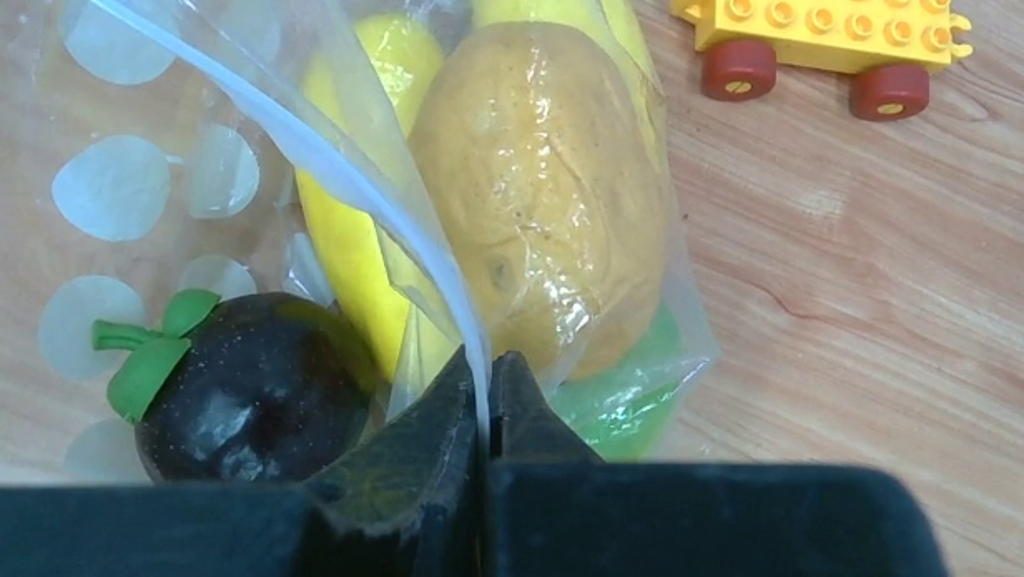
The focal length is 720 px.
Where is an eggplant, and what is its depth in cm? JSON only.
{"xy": [240, 389], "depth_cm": 17.5}
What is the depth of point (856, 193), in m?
0.284
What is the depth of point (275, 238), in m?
0.244
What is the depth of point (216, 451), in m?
0.173
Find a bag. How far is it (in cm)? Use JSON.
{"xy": [406, 15], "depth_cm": 20.8}
